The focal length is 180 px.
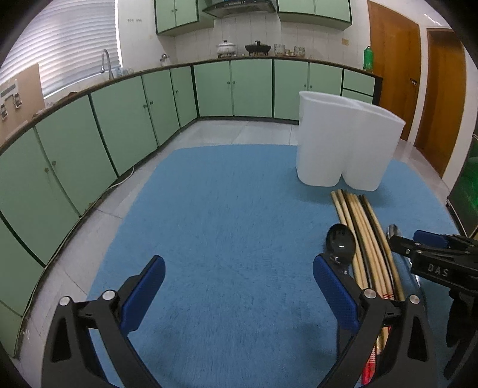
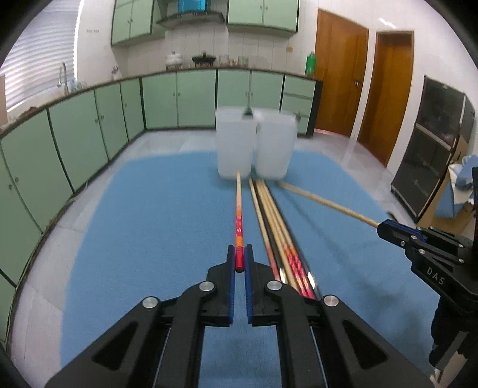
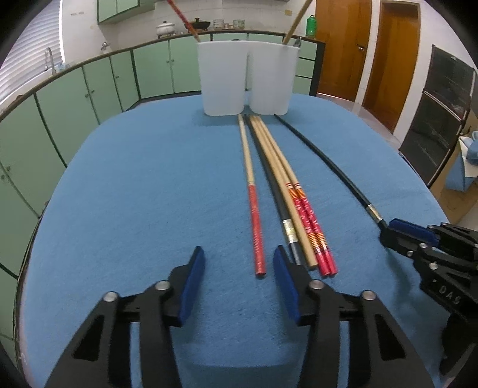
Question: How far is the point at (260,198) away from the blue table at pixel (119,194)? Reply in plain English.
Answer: A string stretched from the point at (260,198) to the blue table at pixel (119,194) would measure 0.140m.

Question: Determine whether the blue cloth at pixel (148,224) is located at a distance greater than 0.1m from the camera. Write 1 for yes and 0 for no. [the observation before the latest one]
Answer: 1

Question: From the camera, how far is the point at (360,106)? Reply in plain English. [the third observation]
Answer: The distance between the lens and the point at (360,106) is 2.059m.

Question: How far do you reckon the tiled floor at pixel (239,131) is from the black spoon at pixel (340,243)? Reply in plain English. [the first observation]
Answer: As the crow flies, the tiled floor at pixel (239,131) to the black spoon at pixel (340,243) is 1.764m.

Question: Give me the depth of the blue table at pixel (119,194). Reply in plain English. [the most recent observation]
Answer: The blue table at pixel (119,194) has a depth from the camera of 0.157m.

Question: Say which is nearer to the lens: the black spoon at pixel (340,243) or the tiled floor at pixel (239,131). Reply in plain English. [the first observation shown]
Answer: Of the tiled floor at pixel (239,131) and the black spoon at pixel (340,243), the one nearer the lens is the black spoon.

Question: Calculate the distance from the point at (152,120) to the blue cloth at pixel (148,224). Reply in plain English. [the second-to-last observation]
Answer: The distance from the point at (152,120) to the blue cloth at pixel (148,224) is 2.233m.

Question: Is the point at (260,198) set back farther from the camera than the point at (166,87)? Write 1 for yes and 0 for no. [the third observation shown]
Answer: 0

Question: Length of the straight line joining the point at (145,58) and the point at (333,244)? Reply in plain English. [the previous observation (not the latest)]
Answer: The direct distance between the point at (145,58) and the point at (333,244) works out to 3.031m.

